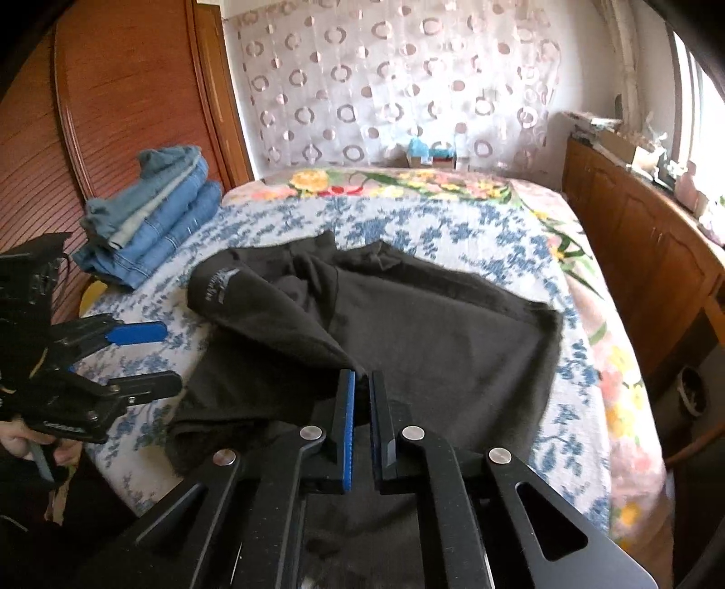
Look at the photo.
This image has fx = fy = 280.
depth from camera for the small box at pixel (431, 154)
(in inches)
approximately 62.7 inches
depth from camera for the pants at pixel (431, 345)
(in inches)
approximately 8.2 inches
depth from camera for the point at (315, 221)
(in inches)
approximately 15.8 inches
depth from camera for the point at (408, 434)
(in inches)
approximately 3.1 inches
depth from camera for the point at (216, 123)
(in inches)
approximately 38.7 inches
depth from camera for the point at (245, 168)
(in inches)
approximately 77.6 inches
